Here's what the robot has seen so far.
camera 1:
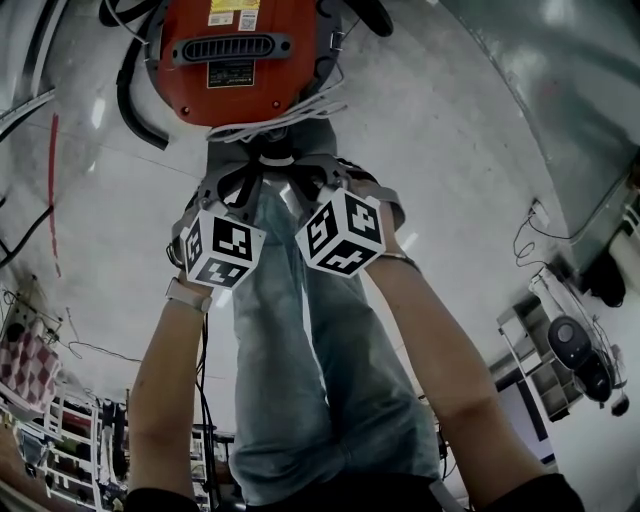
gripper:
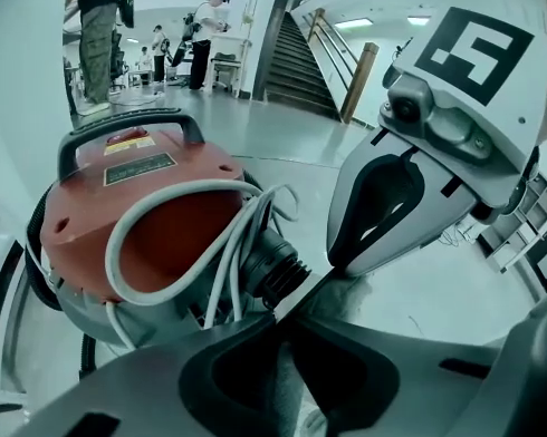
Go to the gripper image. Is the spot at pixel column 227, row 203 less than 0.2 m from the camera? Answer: Yes
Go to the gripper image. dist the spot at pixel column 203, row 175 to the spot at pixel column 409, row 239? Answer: Approx. 0.150 m
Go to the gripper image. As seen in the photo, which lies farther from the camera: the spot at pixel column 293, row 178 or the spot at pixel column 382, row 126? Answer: The spot at pixel column 293, row 178
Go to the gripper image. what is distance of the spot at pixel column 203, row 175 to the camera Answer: Approx. 0.124 m
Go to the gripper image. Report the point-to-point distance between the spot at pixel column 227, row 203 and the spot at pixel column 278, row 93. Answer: Approx. 2.306 m
